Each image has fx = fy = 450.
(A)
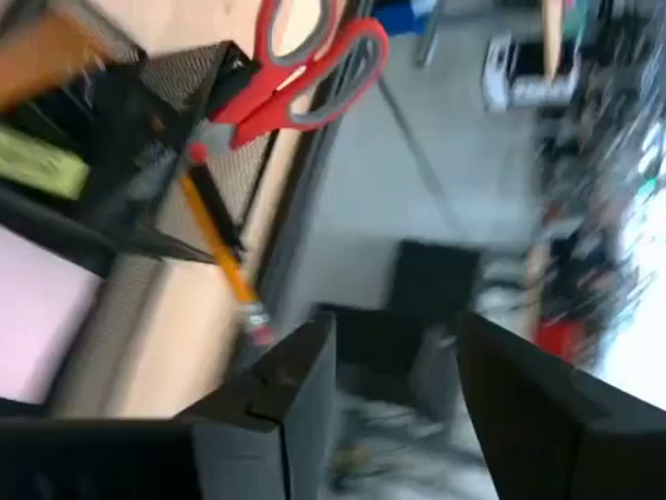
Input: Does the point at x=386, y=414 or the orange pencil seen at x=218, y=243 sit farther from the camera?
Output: The point at x=386, y=414
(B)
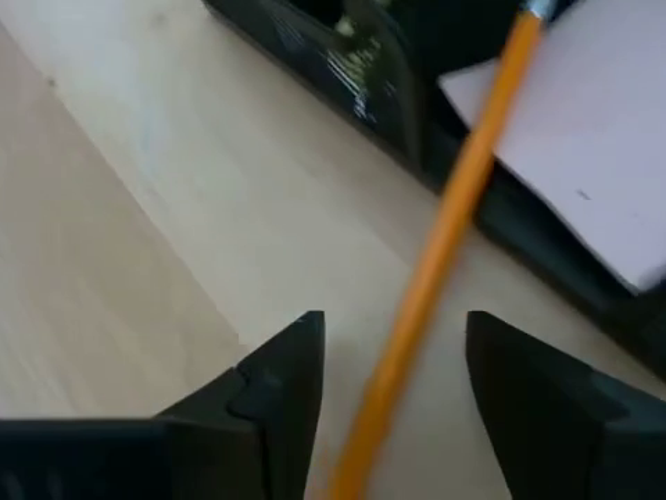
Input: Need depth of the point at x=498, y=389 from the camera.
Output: 0.08 meters
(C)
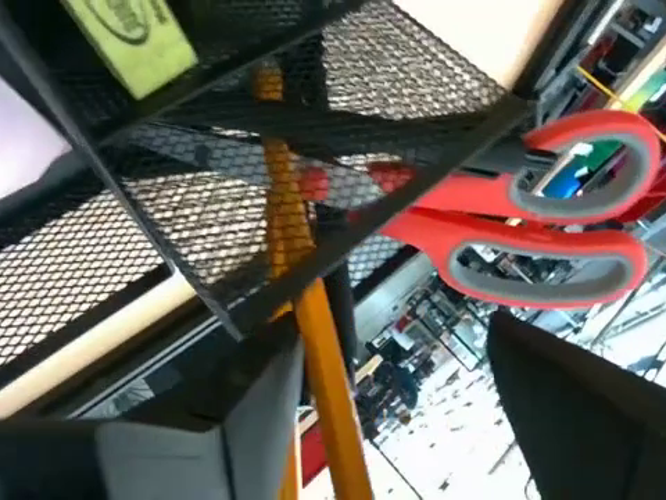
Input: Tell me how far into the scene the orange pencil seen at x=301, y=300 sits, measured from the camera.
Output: 0.11 meters
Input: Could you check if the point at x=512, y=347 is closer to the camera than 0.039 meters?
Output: No
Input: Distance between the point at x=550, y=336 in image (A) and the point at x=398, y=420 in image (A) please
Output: 0.96 meters
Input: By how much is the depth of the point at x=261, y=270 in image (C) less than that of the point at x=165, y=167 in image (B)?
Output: 0.03 meters
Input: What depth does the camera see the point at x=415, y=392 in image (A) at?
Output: 1.66 meters
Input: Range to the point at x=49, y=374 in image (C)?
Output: 0.25 meters
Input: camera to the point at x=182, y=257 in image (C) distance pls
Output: 0.12 meters
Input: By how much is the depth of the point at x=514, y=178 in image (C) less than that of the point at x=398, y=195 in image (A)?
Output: 2.61 meters
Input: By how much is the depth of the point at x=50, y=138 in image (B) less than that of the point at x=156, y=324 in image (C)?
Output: 0.13 meters
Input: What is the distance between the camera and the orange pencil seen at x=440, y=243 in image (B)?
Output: 0.11 meters
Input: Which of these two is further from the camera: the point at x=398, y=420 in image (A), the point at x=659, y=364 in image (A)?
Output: The point at x=659, y=364 in image (A)
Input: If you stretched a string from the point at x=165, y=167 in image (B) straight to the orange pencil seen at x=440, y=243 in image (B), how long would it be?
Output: 0.09 meters
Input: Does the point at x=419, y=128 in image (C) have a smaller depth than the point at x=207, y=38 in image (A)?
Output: Yes
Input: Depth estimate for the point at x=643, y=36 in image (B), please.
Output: 0.12 meters
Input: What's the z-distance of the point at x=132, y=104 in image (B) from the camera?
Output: 0.16 meters
